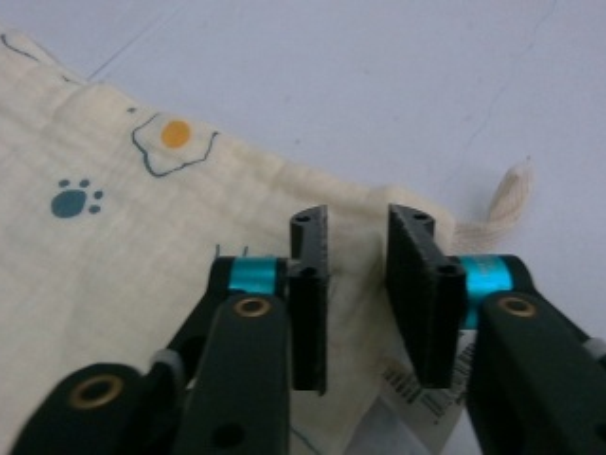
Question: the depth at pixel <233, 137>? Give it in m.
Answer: It's about 0.138 meters away.

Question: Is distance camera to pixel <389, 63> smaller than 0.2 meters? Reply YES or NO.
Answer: YES

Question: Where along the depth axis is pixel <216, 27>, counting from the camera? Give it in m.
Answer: Estimated at 0.165 meters.

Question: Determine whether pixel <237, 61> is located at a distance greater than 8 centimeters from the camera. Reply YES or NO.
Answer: YES

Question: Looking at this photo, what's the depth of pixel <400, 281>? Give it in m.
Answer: That's 0.086 meters.

